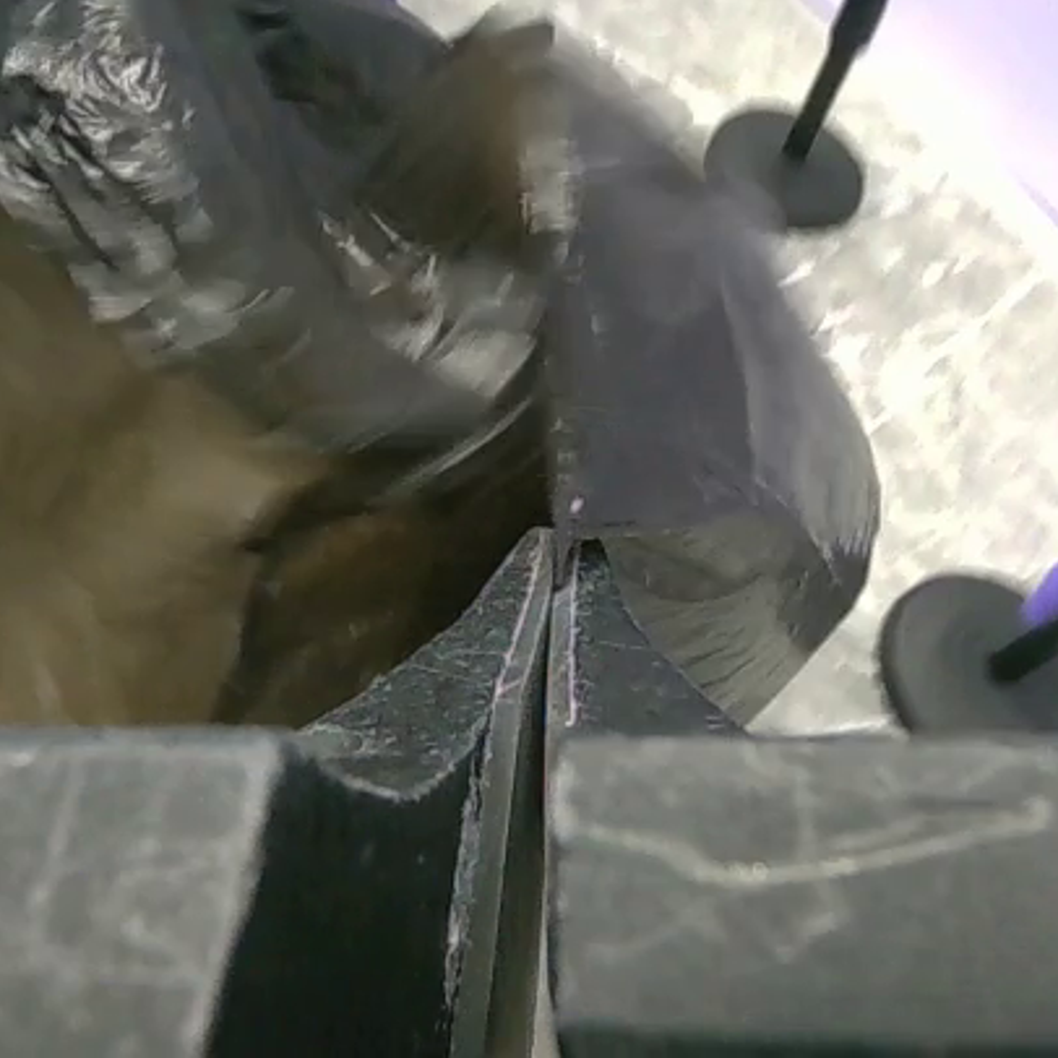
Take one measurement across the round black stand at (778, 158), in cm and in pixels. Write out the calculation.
Actual span ≈ 10.7 cm
Edges: (725, 122), (856, 211)
Span in pixels = sqrt((856 - 725)^2 + (211 - 122)^2) = 158 px
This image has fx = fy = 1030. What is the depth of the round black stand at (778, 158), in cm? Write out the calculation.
Distance from the camera = focal length * actual span / span in pixels = 1030 * 10.7 / 158 = 69.8 cm
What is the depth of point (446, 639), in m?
0.101
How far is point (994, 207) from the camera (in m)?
0.725
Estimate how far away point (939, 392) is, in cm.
62.4
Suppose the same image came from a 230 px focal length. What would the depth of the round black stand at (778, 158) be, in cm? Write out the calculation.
Distance from the camera = focal length * actual span / span in pixels = 230 * 10.7 / 158 = 15.6 cm
